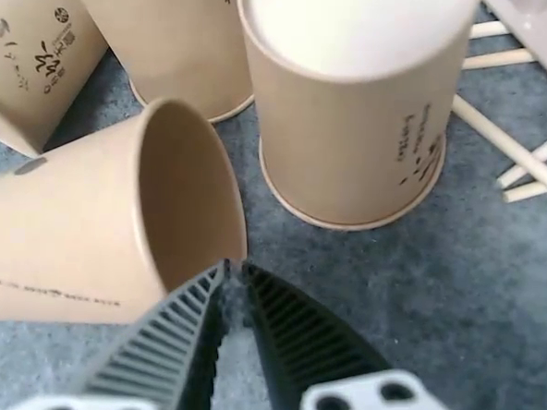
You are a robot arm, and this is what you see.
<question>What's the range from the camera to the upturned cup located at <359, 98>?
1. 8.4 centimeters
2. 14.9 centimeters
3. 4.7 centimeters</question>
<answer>1</answer>
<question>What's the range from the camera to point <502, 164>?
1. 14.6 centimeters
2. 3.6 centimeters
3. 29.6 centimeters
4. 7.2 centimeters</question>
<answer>1</answer>
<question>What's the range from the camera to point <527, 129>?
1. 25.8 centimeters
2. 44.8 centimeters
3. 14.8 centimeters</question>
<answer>3</answer>
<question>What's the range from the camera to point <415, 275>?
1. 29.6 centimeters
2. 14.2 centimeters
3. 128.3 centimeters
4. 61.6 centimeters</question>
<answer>2</answer>
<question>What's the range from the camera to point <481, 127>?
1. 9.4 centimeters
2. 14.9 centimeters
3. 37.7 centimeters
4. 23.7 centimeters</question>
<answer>2</answer>
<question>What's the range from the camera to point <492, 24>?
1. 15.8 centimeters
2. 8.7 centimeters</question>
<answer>1</answer>
